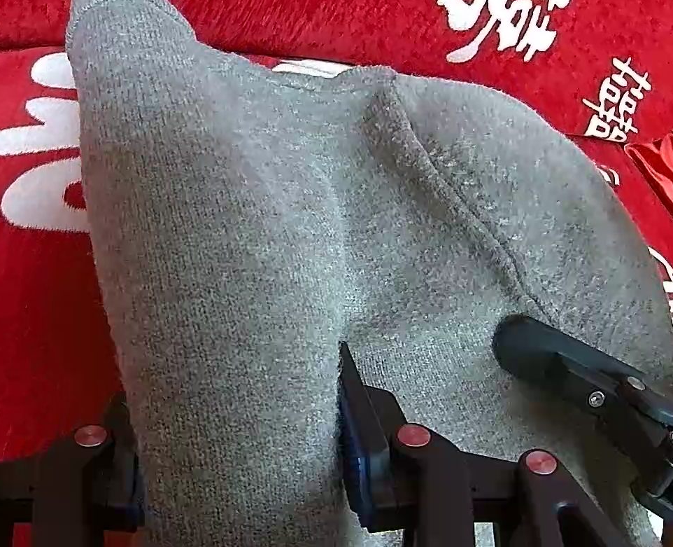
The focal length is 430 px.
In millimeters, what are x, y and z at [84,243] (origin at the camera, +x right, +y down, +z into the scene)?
(-133, -15, 200)

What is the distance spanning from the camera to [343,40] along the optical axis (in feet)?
1.117

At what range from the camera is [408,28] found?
338mm

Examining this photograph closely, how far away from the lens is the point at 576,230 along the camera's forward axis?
0.474 ft

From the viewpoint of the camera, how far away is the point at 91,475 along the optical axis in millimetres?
63

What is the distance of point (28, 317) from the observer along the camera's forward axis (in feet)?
0.554

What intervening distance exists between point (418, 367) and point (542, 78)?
468mm

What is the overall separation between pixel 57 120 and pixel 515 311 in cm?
28.9

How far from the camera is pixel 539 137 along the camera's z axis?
0.165 m

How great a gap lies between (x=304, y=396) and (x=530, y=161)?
5.21 inches

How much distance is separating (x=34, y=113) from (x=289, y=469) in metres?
0.285

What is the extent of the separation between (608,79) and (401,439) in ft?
2.130

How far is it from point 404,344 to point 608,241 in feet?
0.282

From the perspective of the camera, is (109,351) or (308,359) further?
(109,351)

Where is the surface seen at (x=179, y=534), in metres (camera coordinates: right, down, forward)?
(-0.027, 0.050, 0.068)

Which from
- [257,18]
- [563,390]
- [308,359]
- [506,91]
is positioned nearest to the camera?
[308,359]

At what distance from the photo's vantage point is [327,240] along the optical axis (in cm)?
12.9

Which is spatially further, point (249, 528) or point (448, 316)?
point (448, 316)

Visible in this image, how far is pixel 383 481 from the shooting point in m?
0.076

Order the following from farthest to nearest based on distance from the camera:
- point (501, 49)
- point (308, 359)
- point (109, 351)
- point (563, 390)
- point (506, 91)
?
point (506, 91) > point (501, 49) > point (109, 351) > point (563, 390) > point (308, 359)

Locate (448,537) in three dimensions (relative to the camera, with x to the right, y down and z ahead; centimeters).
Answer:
(2.0, 4.2, 5.9)

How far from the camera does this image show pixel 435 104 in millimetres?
176

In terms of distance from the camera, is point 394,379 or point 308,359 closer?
point 308,359
